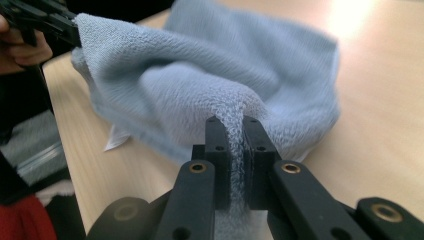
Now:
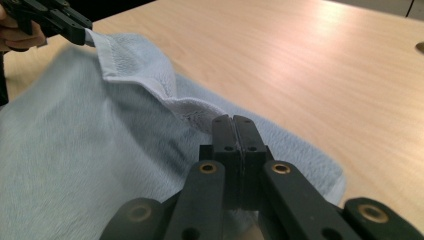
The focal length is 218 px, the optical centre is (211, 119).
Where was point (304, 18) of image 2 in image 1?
[331, 11]
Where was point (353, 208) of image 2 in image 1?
on the gripper
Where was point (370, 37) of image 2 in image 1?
[408, 24]
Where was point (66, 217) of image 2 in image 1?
hidden
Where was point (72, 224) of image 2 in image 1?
hidden
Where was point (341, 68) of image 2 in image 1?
[379, 58]
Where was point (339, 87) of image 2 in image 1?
[379, 78]
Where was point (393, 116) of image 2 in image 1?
out of view
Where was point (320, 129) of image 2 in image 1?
[363, 122]
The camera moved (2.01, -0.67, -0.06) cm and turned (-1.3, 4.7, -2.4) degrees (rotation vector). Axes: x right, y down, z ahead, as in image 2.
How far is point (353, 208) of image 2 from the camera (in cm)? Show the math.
In image 1: it moves with the camera, so can't triangulate
Depth by eye ≈ 5.4 cm
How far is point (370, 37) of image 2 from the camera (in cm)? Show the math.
In image 1: (408, 24)
Lens distortion: small
Without the rotation = (408, 24) rotated by (1.3, -4.7, 2.4) degrees = (383, 32)
Shift in x = 383 − 370 = 13 px
Pixels from centre = 383 − 211 = 172 px
Depth = (focal length × move right − pixels from centre × move ahead) / shift = (218 × 2.01 − 172 × (-0.06)) / 13 = (438.18 − (-10.32)) / 13 = 448.5 / 13 = 34.5 cm
